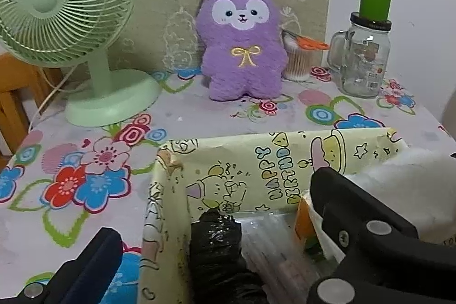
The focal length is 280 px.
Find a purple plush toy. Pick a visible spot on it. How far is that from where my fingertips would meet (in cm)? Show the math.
Where the fingertips would meet: at (237, 223), depth ≈ 13.1 cm
Purple plush toy: at (242, 40), depth ≈ 41.3 cm
Forward = object depth - fingertip depth = 41.3 - 13.1 = 28.2 cm
Right of the fingertips ≈ 0.7 cm
Down from the fingertips ≈ -20.2 cm
Total distance = √(forward² + right² + down²) = √(28.2² + 0.7² + (-20.2)²) = 34.7 cm
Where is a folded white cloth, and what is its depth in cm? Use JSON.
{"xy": [424, 187], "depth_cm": 11.6}
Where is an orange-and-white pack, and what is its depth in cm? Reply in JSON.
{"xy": [304, 229], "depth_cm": 21.2}
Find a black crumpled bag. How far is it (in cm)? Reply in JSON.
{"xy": [226, 284], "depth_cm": 18.2}
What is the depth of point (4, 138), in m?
0.56
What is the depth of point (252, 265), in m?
0.22
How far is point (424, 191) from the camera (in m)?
0.12
